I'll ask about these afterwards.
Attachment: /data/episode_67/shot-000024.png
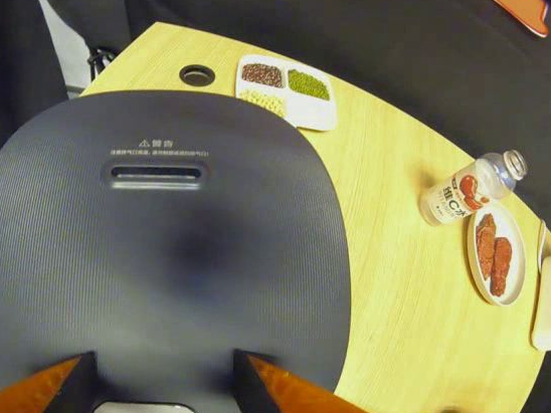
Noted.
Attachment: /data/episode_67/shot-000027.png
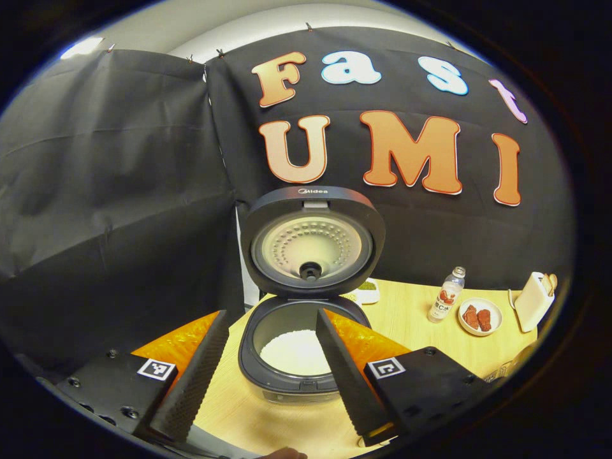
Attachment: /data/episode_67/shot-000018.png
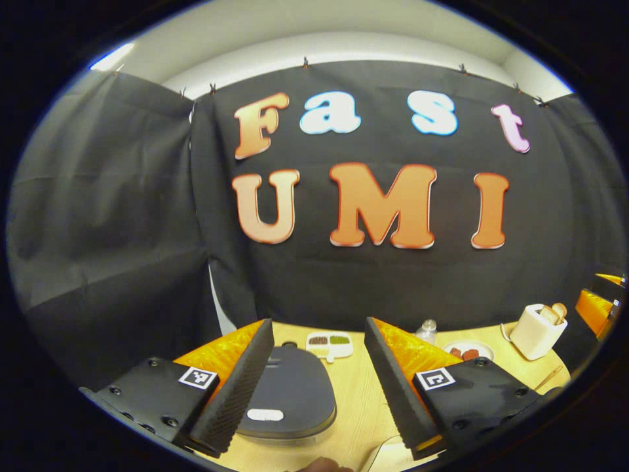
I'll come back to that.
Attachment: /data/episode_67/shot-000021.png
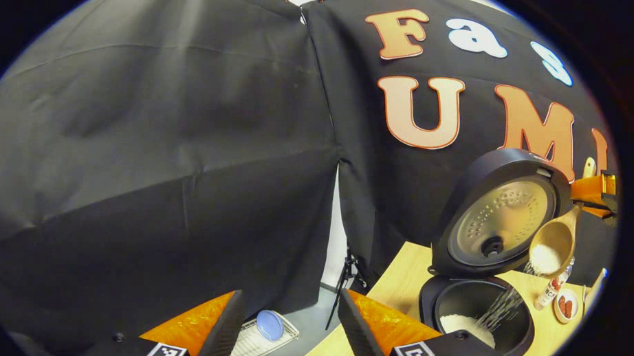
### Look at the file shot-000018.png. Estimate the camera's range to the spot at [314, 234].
754 mm

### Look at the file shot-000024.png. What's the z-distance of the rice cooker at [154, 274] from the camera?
144 mm

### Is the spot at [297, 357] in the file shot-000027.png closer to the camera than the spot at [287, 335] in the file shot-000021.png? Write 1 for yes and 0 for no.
1

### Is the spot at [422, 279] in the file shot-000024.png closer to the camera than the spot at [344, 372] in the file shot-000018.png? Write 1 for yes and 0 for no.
1

